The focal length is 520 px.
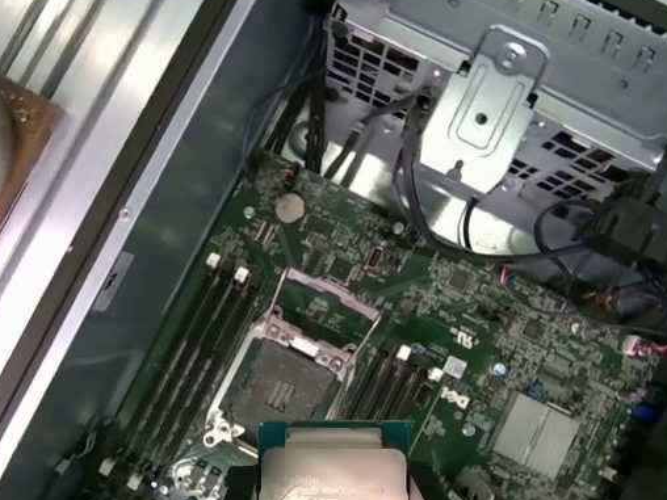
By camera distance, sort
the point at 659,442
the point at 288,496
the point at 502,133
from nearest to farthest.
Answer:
the point at 288,496 < the point at 502,133 < the point at 659,442

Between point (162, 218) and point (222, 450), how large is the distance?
0.167 m

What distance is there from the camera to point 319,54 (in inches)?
14.36

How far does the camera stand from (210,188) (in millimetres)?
305

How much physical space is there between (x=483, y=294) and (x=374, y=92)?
15.2 centimetres

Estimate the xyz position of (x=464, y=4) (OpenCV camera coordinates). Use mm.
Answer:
(70, -131, 290)

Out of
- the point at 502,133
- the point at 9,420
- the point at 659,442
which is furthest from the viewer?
the point at 659,442

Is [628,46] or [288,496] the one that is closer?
[288,496]

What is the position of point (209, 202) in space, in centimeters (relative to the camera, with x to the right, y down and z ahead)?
(-7.6, -2.9, 31.7)

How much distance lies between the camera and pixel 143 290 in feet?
0.912

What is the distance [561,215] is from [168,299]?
10.94 inches

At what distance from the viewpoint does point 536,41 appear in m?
0.289

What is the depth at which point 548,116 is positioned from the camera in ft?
0.939

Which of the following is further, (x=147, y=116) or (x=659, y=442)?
(x=659, y=442)

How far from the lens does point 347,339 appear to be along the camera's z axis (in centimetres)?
34.4

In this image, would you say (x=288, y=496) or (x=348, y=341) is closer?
(x=288, y=496)

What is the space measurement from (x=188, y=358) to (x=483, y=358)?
0.195 m

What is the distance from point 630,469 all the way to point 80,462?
1.140ft

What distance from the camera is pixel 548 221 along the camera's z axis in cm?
37.7

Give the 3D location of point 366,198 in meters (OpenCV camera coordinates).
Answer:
(0.022, -0.034, 0.358)

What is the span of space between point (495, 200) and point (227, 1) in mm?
236

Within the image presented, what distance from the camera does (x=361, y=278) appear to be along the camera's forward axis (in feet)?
1.148

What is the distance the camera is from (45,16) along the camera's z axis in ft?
1.262
